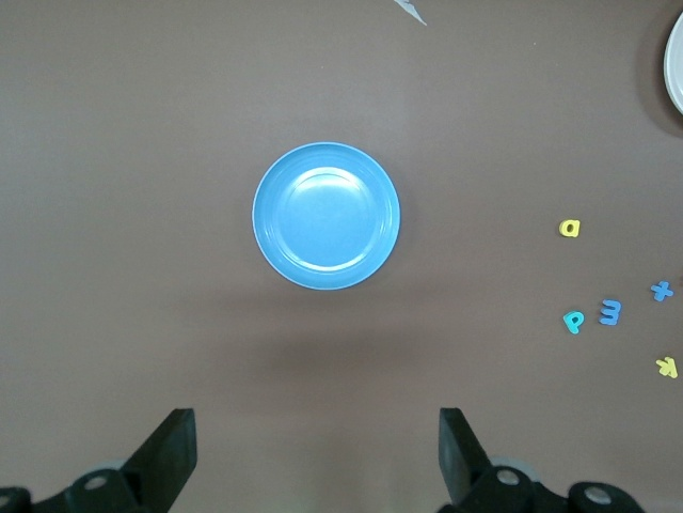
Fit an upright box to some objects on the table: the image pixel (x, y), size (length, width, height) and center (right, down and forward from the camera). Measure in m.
blue plate: [326, 215]; [0.192, 0.191, 0.020]; [-0.021, -0.054, 0.567] m

